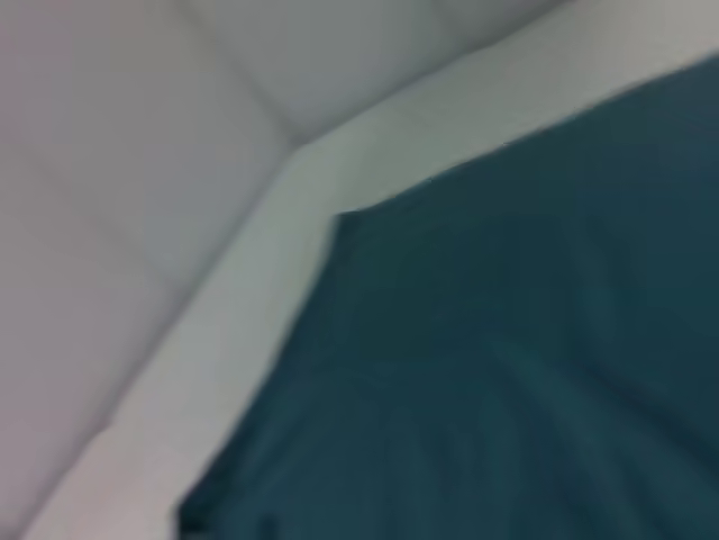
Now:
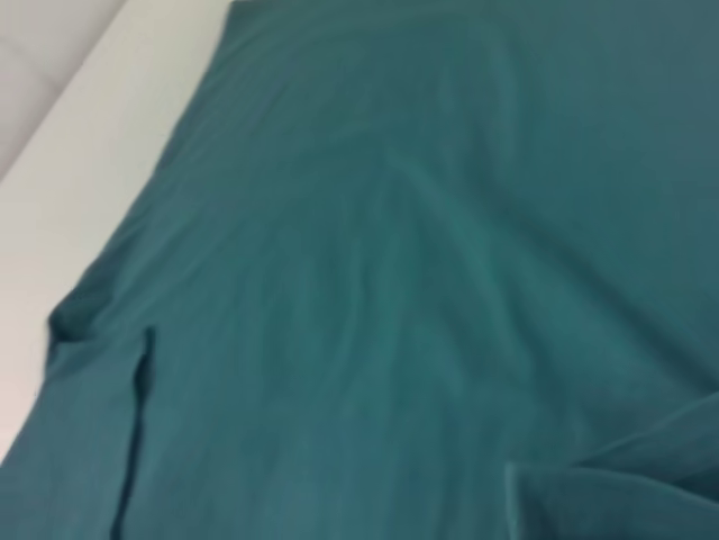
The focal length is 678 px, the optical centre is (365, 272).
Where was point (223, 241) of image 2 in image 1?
[335, 426]
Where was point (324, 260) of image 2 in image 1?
[433, 440]
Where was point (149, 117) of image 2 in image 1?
[267, 318]
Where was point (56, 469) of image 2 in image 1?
out of view
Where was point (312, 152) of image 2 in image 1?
[416, 338]
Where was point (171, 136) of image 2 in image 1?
[286, 333]
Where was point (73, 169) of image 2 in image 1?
[199, 368]
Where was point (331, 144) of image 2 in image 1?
[434, 330]
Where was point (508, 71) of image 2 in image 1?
[596, 254]
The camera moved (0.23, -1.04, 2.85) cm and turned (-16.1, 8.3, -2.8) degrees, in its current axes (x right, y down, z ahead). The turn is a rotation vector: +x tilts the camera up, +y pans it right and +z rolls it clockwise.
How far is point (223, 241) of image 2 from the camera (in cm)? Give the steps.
Match in image 1: (335, 426)
Lens distortion: small
With the camera's turn undone = (335, 426) rotated by (16.1, -8.3, 2.8) degrees = (234, 230)
Shift in x = 234 - 223 = 11 px
Pixels from centre = 234 - 365 = -131 px
Depth = (focal length * move right - pixels from centre * move ahead) / shift = (678 * 0.23 - (-131) * 2.85) / 11 = (155.94 - (-373.35)) / 11 = 529.29 / 11 = 48.1 cm
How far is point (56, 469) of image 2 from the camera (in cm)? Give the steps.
Match in image 1: out of view, so can't triangulate
Depth ≈ 42.6 cm
